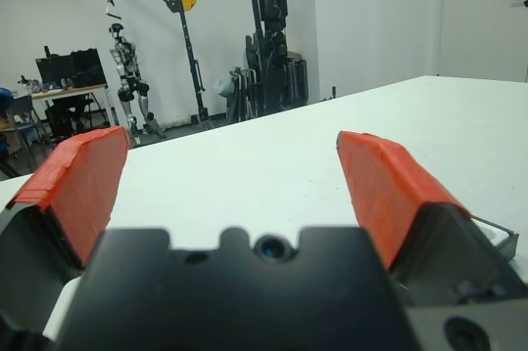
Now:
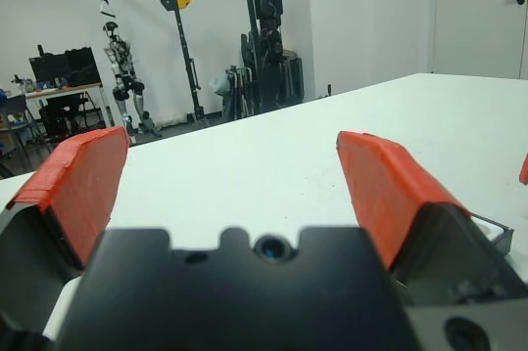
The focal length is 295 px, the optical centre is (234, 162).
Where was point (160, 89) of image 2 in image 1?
[164, 90]
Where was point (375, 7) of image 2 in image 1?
[381, 9]
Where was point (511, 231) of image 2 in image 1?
[516, 235]
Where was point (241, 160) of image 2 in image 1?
[244, 162]
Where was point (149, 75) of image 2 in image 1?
[154, 77]
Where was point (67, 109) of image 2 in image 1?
[72, 109]
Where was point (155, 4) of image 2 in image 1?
[160, 6]
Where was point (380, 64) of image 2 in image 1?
[385, 66]
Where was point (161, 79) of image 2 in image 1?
[165, 80]
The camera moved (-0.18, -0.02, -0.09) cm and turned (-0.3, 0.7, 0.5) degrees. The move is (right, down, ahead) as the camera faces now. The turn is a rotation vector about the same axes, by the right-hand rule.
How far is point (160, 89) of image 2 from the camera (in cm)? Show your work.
Same point in image 1: (164, 90)
Lens distortion: small
Without the rotation = (164, 90) rotated by (0.3, -0.7, -0.5) degrees = (159, 89)
Parallax in x = 159 - 160 = -1 px, too small to triangulate
Depth by eye ≈ 311.5 cm
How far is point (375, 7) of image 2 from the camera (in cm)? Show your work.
Same point in image 1: (381, 9)
Lens distortion: small
Without the rotation = (381, 9) rotated by (0.3, -0.7, -0.5) degrees = (376, 7)
Parallax in x = 376 - 375 = 1 px, too small to triangulate
Depth by eye ≈ 228.3 cm
